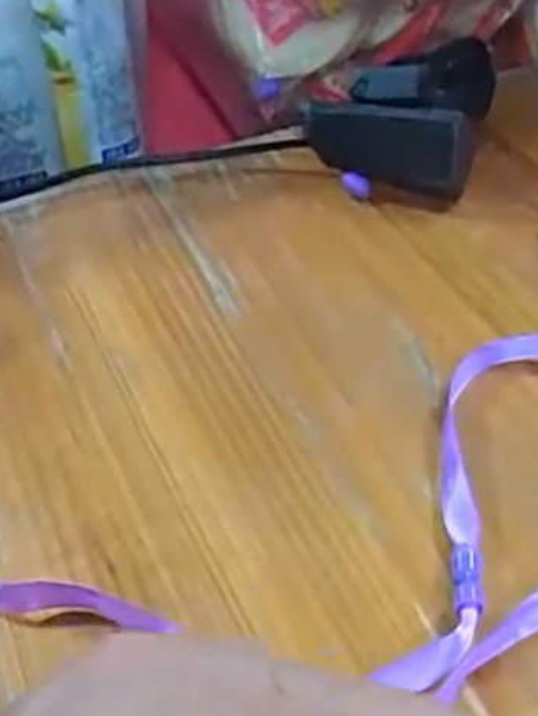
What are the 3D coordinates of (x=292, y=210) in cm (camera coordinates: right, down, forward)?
(1.1, -6.2, 42.2)

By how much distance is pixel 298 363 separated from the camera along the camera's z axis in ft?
1.136

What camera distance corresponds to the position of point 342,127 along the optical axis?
16.95 inches

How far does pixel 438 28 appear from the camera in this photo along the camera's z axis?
1.706 feet

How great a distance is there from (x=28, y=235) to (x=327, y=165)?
133mm

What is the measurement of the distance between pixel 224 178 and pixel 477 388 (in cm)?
18.4

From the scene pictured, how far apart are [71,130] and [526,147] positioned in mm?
228

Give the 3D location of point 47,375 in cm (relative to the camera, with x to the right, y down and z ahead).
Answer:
(-7.9, 0.8, 35.4)

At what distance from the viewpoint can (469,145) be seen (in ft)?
1.377

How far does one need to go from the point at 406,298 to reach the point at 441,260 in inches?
0.98

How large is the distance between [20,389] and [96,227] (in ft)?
0.324

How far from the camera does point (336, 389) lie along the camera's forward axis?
13.07 inches

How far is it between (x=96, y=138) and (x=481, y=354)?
27.8 centimetres

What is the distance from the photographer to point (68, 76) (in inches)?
19.53

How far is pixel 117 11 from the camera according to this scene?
1.742ft

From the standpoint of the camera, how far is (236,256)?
15.91 inches

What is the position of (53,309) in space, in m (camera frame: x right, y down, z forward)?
(-0.081, -0.017, 0.378)

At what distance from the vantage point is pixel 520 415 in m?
0.312
